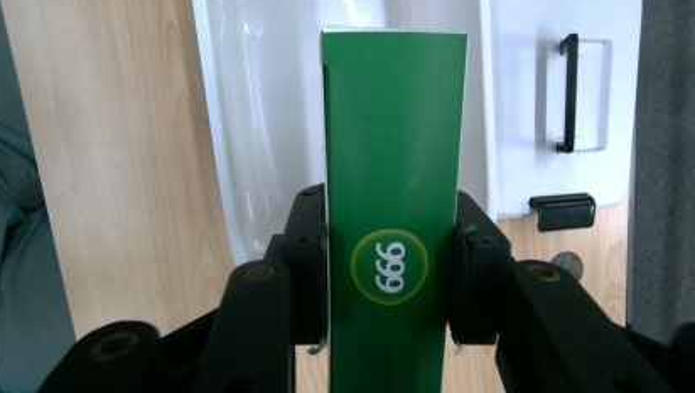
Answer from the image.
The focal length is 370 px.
Question: Which one's further back, the green box at x=395, y=203 or the spot at x=68, y=321?
Answer: the spot at x=68, y=321

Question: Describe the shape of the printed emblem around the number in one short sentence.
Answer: The emblem is a circle.

Question: Give me the range from the camera to the spot at x=309, y=139.
Answer: roughly 0.346 m

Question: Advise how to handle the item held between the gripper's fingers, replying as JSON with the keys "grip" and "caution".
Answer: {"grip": "hold it by its two opposite sides with gentle, even pressure", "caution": "avoid squeezing hard enough to crush it"}

Question: Does the spot at x=93, y=274 sit beyond the 0.14 m mark from the camera?
Answer: yes

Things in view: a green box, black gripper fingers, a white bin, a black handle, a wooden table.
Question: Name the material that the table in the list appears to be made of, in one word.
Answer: Wood

Question: How far is the green box at x=395, y=203 from the spot at x=358, y=248?
Answer: roughly 0.014 m

